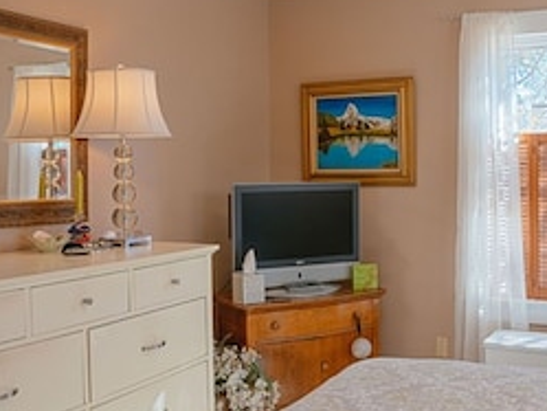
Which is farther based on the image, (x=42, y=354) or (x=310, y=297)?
(x=310, y=297)

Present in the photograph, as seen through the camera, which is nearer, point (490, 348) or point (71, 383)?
point (71, 383)

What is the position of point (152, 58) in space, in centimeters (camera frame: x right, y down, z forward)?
(-57, -73, 330)

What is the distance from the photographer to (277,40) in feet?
13.6

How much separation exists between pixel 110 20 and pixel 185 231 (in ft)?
3.62

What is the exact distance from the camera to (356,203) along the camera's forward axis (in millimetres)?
3656

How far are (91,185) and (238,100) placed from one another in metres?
1.20

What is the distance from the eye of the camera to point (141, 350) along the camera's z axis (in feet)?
8.09

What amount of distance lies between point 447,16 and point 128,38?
68.3 inches

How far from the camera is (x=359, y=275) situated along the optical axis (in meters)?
3.63

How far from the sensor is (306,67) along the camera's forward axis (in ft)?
13.3

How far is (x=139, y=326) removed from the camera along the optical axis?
2457 millimetres

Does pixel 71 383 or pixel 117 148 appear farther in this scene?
pixel 117 148

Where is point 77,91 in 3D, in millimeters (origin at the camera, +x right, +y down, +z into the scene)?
(-814, -491, 2922)

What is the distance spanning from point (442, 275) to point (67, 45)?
227cm

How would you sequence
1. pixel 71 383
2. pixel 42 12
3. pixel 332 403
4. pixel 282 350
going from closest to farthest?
pixel 332 403 < pixel 71 383 < pixel 42 12 < pixel 282 350

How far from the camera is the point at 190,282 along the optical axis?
106 inches

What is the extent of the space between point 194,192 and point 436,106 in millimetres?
1438

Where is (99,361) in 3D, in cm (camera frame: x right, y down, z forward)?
(-56, 52, 230)

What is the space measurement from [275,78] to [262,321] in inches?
65.6

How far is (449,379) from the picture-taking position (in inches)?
78.5

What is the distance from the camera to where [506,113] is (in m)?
3.40

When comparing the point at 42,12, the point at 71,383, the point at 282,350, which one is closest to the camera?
the point at 71,383
